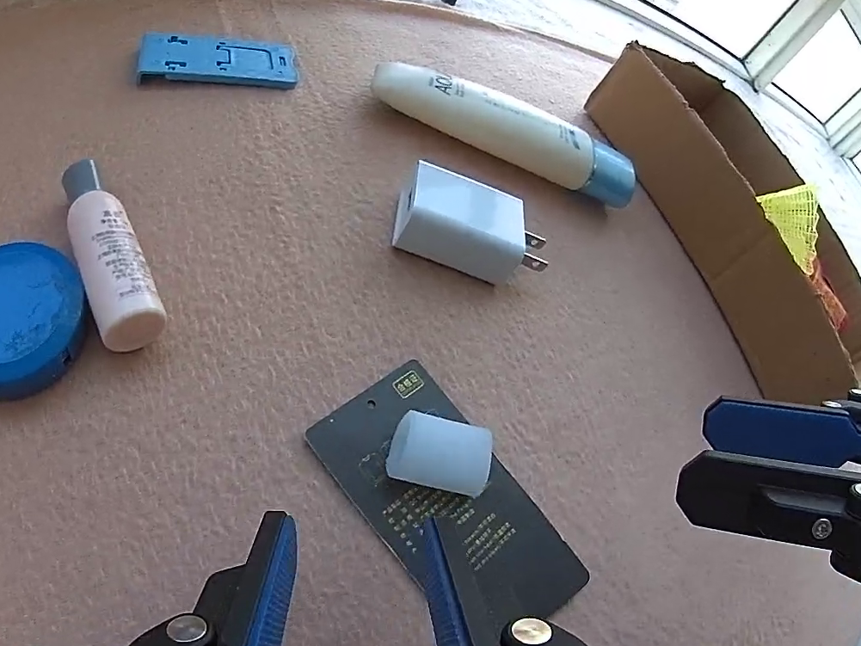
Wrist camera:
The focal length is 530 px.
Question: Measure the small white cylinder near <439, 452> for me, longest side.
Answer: It's about 0.032m long.

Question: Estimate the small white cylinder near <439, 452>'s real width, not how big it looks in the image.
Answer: My estimate is 0.021m.

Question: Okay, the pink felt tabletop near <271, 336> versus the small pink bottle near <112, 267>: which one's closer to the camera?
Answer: The small pink bottle is nearer.

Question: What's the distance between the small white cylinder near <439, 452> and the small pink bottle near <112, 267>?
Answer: roughly 0.110m

